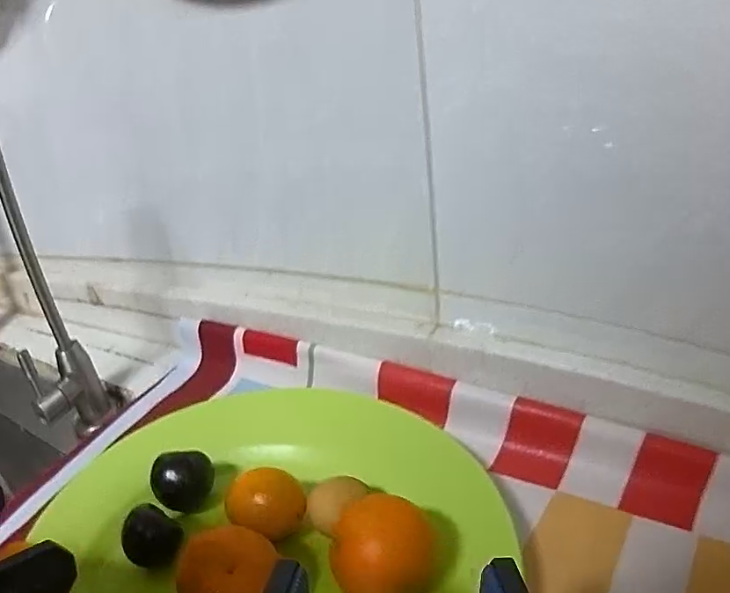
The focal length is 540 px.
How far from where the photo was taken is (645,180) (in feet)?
0.638

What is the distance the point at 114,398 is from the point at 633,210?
13.37 inches

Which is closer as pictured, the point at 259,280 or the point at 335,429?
the point at 335,429

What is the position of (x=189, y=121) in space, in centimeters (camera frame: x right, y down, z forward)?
(-10.4, -10.9, 30.4)

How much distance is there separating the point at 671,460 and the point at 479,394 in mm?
98

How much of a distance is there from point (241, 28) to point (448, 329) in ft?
0.633

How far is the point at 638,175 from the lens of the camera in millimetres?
195

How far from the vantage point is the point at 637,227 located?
20.4cm

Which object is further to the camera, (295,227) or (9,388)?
(9,388)

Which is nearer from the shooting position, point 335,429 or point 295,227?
point 335,429

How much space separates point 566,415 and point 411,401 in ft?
0.258

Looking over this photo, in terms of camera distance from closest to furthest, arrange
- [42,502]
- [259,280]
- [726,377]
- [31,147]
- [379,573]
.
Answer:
[379,573], [726,377], [42,502], [259,280], [31,147]

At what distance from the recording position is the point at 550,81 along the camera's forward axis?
0.648 feet

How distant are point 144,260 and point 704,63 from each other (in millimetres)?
371

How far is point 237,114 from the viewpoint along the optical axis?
0.283 metres

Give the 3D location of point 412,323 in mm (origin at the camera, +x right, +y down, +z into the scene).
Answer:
(24, 14, 279)

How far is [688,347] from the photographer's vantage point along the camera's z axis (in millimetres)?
211

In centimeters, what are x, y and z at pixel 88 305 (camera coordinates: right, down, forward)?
(-24.0, -0.3, 43.1)

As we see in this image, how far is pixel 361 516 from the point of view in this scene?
17.2 centimetres

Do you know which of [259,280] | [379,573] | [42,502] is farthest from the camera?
[259,280]

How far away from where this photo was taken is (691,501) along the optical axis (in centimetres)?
19.6

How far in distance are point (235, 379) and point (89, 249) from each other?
206 mm

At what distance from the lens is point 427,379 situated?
26.9 centimetres
